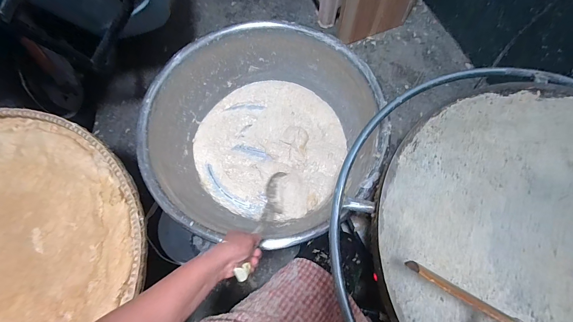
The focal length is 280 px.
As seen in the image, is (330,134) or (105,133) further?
(105,133)

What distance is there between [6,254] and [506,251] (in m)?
0.96

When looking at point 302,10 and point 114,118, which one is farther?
point 302,10

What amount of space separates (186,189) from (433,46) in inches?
47.64

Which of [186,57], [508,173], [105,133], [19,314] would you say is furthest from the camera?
[105,133]

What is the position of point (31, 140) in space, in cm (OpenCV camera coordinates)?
(-61.6, -5.0, 67.1)

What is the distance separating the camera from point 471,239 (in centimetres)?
42.4

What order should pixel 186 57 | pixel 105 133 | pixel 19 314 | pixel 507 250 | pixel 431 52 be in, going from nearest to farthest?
pixel 507 250 → pixel 19 314 → pixel 186 57 → pixel 105 133 → pixel 431 52

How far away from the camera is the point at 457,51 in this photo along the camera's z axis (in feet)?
4.06

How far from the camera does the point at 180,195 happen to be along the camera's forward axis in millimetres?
677

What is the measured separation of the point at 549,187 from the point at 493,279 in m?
0.18

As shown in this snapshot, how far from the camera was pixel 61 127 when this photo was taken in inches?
27.24

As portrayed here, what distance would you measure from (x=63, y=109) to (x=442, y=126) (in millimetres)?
1216

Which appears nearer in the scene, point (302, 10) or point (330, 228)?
point (330, 228)

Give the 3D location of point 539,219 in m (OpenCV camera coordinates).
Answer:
(0.392, 0.090, 0.432)

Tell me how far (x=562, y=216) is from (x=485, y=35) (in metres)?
0.95

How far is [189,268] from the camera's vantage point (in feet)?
1.34

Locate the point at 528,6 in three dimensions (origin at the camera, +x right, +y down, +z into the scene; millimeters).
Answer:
(801, -509, 920)

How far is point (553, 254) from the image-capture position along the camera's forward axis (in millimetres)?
414

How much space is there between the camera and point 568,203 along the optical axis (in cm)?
43.8

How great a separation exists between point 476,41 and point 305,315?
49.57 inches

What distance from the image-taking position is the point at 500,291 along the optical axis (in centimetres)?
39.9

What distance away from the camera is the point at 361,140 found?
53.6cm
